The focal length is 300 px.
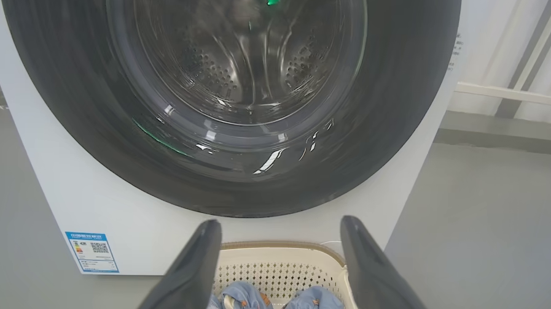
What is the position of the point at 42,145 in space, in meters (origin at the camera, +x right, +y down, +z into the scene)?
(-0.318, -0.012, 0.422)

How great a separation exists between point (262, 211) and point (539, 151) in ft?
4.756

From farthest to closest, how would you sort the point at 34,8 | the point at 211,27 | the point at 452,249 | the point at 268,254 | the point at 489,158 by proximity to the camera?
1. the point at 489,158
2. the point at 452,249
3. the point at 268,254
4. the point at 211,27
5. the point at 34,8

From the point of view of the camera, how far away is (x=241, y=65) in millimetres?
433

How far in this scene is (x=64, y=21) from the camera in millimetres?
335

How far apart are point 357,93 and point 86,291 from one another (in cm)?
58.1

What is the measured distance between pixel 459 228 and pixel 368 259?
888 mm

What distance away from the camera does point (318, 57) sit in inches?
16.27

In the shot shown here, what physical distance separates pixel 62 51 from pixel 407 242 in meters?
0.771

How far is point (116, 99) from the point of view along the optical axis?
387 millimetres

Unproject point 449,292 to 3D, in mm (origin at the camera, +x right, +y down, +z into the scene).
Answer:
(375, 299, 622)

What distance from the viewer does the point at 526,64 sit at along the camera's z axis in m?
1.206

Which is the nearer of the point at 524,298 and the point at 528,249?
the point at 524,298

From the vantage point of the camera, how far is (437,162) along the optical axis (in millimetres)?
1136

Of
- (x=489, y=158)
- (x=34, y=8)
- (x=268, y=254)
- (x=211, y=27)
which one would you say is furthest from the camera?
(x=489, y=158)

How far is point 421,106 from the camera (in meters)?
0.368

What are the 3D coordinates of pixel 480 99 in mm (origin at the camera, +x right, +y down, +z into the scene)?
(979, -266, 1425)

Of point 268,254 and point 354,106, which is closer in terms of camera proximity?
point 354,106

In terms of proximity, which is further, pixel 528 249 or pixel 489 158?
pixel 489 158

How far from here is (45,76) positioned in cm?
35.0

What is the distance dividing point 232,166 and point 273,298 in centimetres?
29.5

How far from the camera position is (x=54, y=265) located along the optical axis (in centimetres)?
59.2

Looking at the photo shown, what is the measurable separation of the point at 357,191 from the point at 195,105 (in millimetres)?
285
